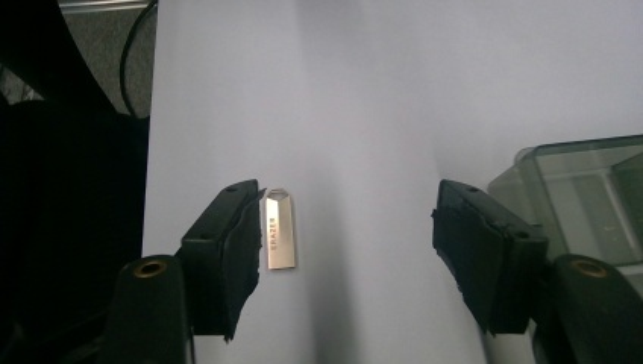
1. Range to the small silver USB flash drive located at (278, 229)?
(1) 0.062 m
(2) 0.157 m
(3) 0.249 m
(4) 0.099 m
2
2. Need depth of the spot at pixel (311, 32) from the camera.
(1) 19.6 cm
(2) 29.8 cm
1
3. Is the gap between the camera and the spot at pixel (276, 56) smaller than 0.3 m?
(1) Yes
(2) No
1
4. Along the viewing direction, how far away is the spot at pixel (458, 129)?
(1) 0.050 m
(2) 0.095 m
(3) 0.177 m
3
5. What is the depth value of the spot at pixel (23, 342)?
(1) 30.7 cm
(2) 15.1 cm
2
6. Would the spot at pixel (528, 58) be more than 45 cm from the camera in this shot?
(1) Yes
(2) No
2
